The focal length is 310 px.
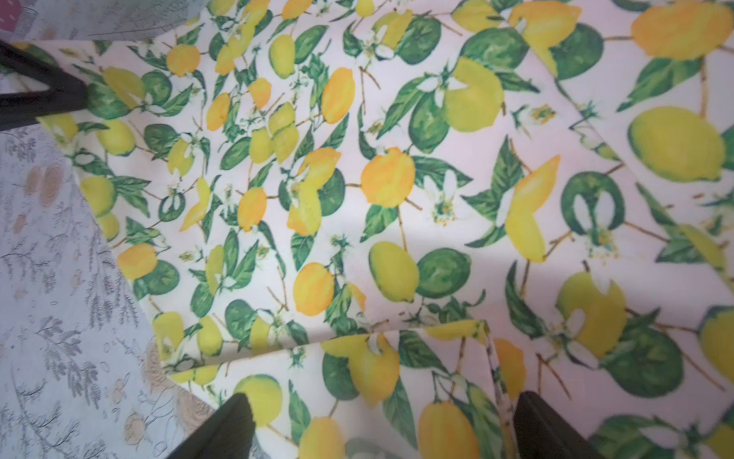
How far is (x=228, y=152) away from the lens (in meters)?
0.191

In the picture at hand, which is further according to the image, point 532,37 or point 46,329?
point 46,329

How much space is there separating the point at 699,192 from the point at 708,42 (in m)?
0.046

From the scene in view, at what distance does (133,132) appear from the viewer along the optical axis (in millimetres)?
207

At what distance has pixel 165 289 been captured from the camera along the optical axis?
18.8 centimetres

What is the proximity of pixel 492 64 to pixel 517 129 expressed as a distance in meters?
0.029

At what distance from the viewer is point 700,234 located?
3.43 inches

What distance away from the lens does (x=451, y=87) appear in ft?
0.427

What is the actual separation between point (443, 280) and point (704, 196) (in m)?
0.083

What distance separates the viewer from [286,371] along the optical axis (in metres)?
0.131

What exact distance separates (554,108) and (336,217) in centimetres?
9.6

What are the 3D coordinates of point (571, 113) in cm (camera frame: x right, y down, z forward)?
(7.4, -3.9, 10.9)

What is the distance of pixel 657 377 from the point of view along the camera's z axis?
8.5 cm

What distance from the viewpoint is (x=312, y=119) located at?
0.164m

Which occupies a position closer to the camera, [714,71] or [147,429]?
[714,71]

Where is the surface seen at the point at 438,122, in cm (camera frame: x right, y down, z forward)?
(3.0, -4.2, 13.0)

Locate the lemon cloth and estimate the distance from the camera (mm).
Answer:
[377,203], 136 mm

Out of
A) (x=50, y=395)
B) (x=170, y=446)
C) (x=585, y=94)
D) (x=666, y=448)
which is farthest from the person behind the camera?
(x=50, y=395)
